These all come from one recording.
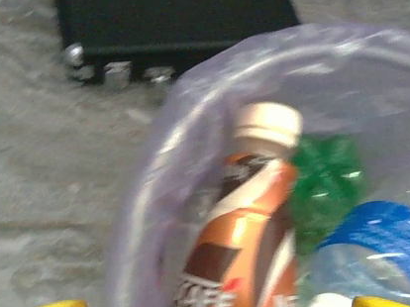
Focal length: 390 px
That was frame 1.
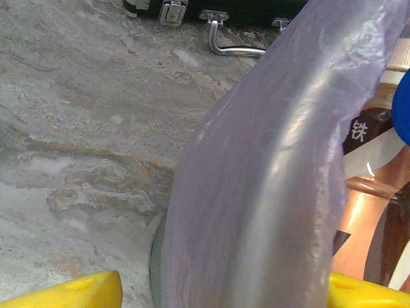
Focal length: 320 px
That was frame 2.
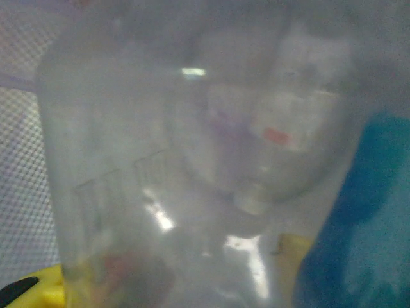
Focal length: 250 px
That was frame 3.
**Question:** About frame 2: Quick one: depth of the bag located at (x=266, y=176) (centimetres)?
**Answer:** 5.9 centimeters

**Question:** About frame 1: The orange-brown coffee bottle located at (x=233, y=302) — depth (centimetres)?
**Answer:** 15.9 centimeters

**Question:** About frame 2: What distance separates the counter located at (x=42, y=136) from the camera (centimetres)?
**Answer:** 31.3 centimeters

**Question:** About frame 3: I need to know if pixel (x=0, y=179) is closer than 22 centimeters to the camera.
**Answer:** no

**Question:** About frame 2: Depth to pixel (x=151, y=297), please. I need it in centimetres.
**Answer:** 30.8 centimeters

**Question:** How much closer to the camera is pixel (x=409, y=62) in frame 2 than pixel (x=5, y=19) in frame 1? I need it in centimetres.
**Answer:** 36.7 centimeters

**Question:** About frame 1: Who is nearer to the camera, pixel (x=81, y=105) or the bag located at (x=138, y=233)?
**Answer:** the bag located at (x=138, y=233)

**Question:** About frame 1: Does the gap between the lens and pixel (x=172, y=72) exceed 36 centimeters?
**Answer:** yes

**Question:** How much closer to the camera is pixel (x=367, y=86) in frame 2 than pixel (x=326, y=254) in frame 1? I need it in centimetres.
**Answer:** 13.4 centimeters

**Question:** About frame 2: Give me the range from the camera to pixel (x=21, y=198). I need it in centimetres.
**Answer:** 29.5 centimeters

